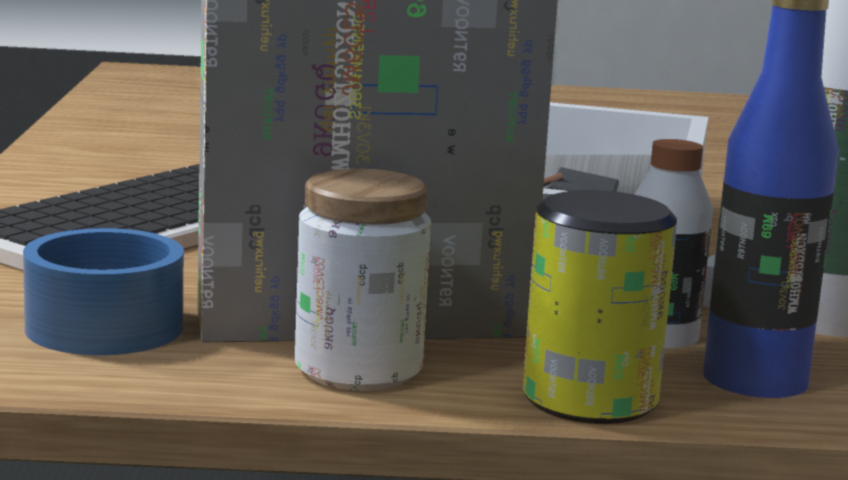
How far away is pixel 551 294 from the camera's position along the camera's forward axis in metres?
0.817

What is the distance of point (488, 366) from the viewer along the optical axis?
0.901m

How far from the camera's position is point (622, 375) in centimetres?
81.8

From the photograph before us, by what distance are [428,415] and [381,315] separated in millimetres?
59

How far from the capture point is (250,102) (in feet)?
2.884

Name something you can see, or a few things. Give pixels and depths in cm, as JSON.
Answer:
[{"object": "jar", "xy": [362, 279], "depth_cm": 83.1}, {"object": "can", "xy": [598, 305], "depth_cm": 80.6}]

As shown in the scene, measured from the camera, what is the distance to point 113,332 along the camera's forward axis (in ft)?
2.899

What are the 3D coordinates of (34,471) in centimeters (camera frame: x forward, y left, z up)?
(220.0, 54.4, -32.4)

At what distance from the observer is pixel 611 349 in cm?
81.2

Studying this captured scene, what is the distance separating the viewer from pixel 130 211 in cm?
111.3

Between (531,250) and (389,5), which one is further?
(531,250)

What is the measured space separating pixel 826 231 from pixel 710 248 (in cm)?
29.8

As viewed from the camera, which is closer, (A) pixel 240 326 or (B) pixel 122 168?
(A) pixel 240 326

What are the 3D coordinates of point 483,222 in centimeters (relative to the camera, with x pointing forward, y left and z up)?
(92.5, -3.5, 1.0)

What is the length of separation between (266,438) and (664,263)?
0.225 m

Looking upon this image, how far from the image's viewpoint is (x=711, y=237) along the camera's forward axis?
1192 mm

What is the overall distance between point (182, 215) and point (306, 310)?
0.286m
